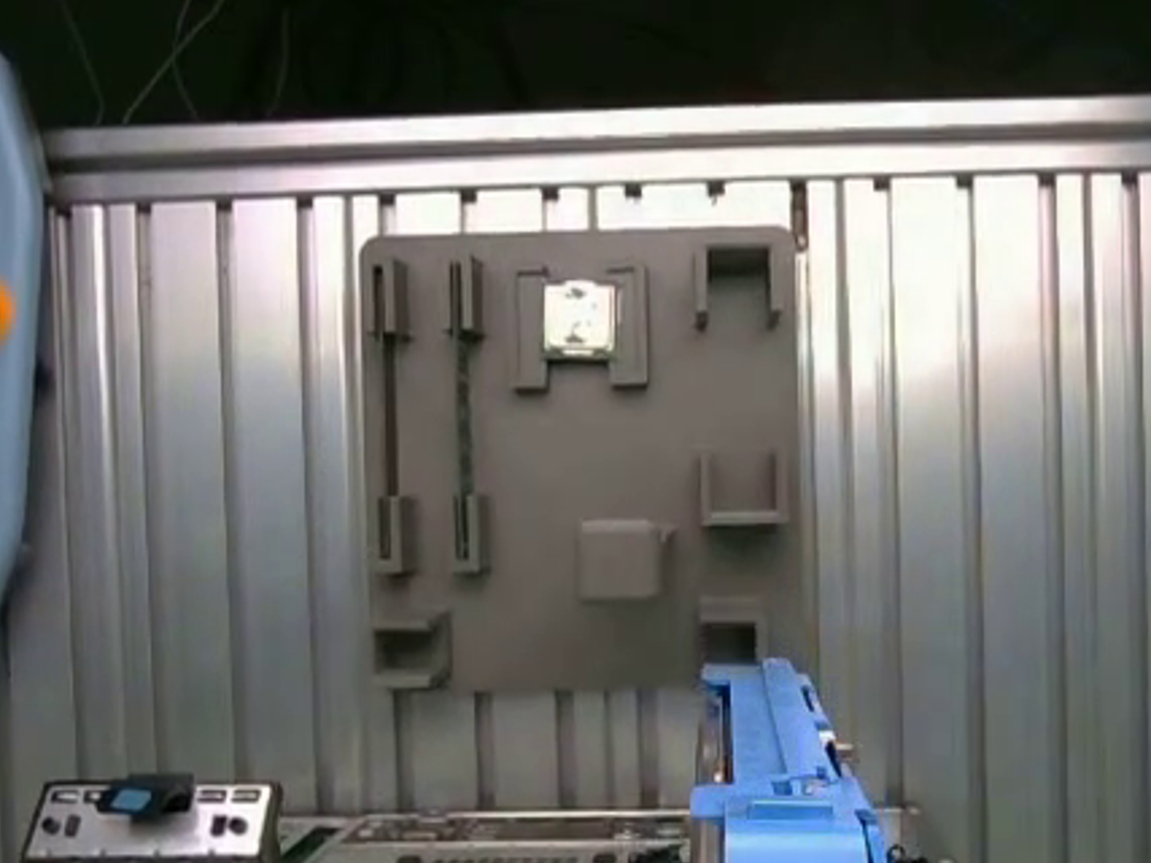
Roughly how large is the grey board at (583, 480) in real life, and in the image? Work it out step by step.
Actual span ~ 21.9 cm
Edge pixels: (576, 229), (590, 690)
Span in the image = sqrt((590 - 576)**2 + (690 - 229)**2) = 461 px
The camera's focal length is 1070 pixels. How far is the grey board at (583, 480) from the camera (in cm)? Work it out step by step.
Distance = focal length * actual span / span in the image = 1070 * 21.9 / 461 = 50.8 cm
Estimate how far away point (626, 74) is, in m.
1.332
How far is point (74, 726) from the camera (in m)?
0.519
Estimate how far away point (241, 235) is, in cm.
51.4
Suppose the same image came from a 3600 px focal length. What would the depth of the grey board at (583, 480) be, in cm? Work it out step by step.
Distance = focal length * actual span / span in the image = 3600 * 21.9 / 461 = 171.0 cm
